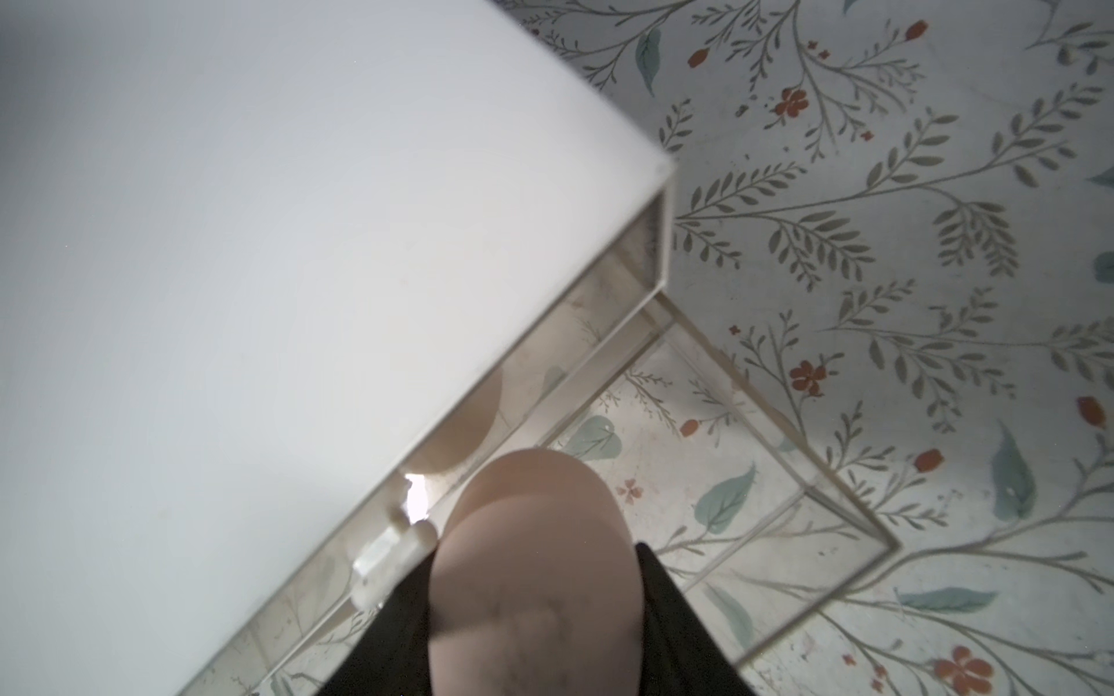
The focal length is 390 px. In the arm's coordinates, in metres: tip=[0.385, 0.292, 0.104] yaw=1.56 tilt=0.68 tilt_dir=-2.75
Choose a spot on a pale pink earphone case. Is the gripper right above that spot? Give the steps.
Pale pink earphone case: at (535, 559)
Where the gripper would land: (542, 563)
Offset right in the picture: about 0.006 m
Offset up in the picture: about 0.009 m
Picture right, in the arm's axes = (cos(yaw), sin(yaw)) = (cos(1.56), sin(1.56)) = (0.011, 1.000)
Picture up, in the arm's axes = (-sin(yaw), cos(yaw)) = (-1.000, 0.011)
Move = offset right * picture right + offset up * picture up = 0.006 * (0.011, 1.000) + 0.009 * (-1.000, 0.011) = (-0.009, 0.006) m
Target = tip + move = (0.385, 0.292) + (-0.009, 0.006) = (0.376, 0.298) m
Length of the move = sqrt((-0.009)^2 + 0.006^2) = 0.011 m
Lined up (within 0.02 m)? 0.011 < 0.02, so yes
